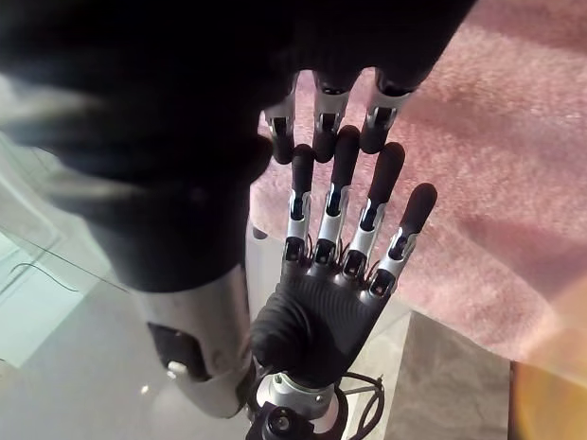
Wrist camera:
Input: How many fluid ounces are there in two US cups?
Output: 16 fluid ounces
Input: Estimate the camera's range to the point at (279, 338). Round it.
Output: 20 cm
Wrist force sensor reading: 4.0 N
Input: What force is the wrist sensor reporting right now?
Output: 4.0 N
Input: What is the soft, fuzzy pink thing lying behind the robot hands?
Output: A pink towel or cloth
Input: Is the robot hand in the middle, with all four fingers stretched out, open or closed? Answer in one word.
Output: Open
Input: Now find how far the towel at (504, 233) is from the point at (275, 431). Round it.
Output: 24 cm
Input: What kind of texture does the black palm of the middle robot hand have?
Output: Fine raised ridges
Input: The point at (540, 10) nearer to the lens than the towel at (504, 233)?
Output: Yes
